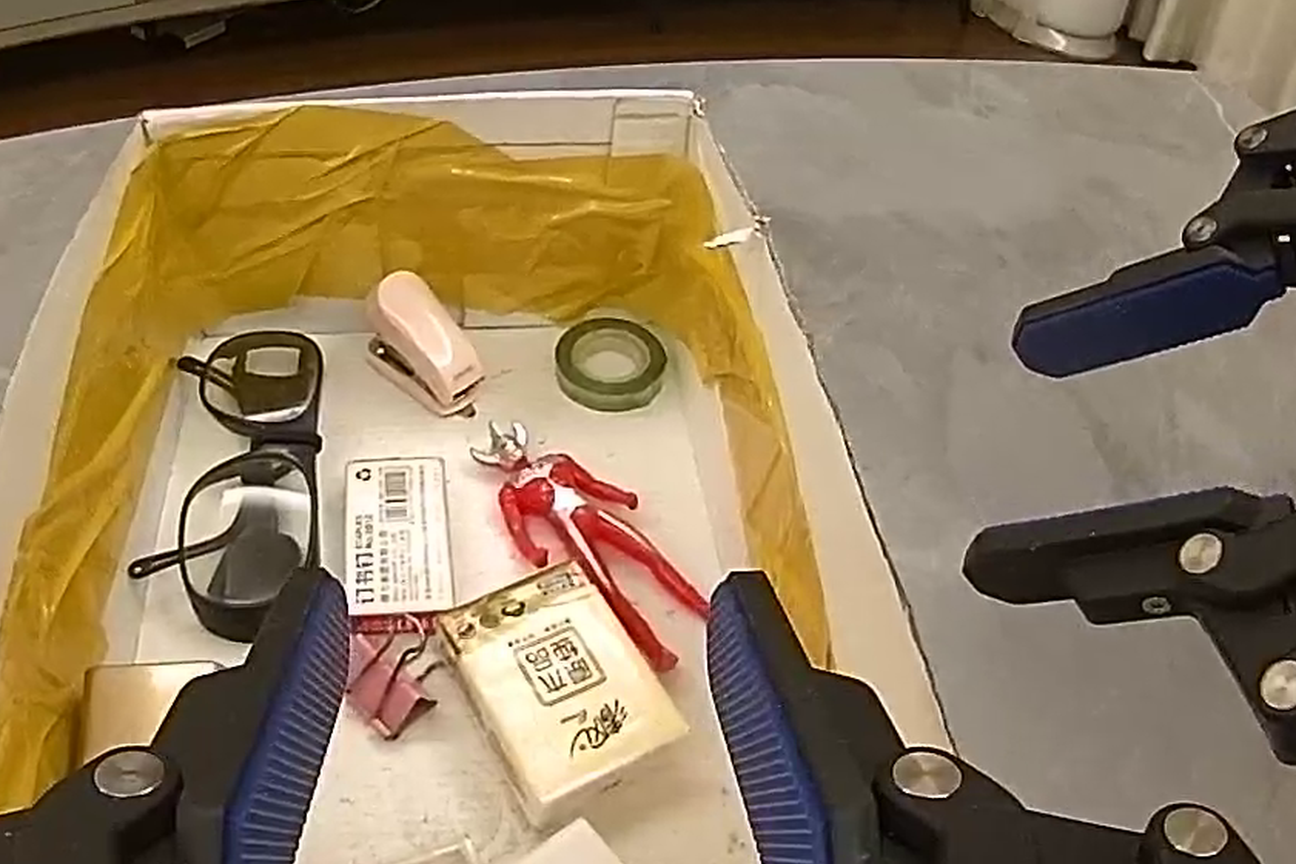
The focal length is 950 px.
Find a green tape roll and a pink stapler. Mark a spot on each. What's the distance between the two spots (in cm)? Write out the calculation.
Green tape roll: at (612, 364), depth ≈ 41.7 cm
Pink stapler: at (421, 342), depth ≈ 37.9 cm
Difference across the image ≈ 8.1 cm
Depth difference = 41.7 − 37.9 = 3.8 cm
Total distance = √(difference across the image² + depth difference²) = √(8.1² + 3.8²) = 8.9 cm
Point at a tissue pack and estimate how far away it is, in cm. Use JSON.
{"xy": [570, 681], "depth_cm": 28.0}
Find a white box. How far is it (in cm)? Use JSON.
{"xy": [825, 447], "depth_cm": 24.3}
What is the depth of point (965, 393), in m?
0.410
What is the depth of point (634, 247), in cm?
40.4
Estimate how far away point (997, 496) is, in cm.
36.5
